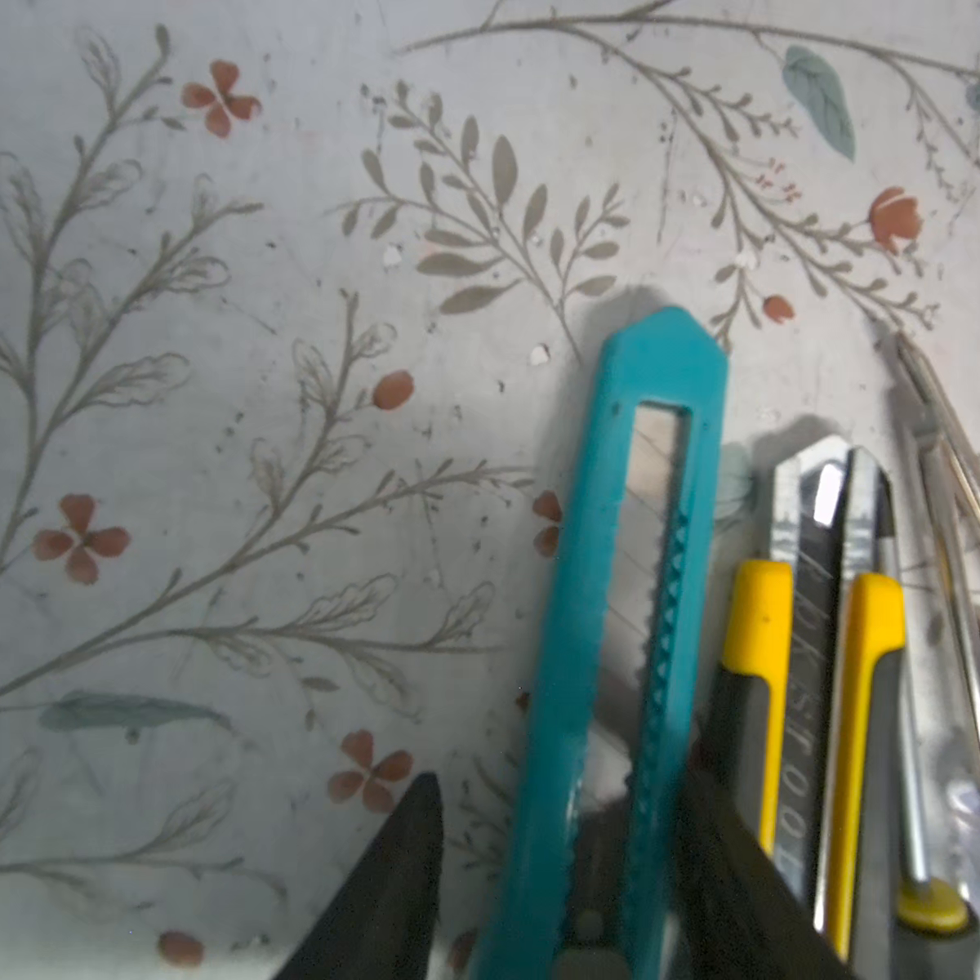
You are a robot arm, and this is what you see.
[request] Which side of the gripper, right or left, faces away from the yellow-and-black knife @ (822, 679) in the camera image?
[reply] left
[request] Supposing the image were spun a quarter turn four times, would the teal knife @ (630, 552) lie to the left or right of the yellow-and-black knife @ (822, 679)?
[reply] left
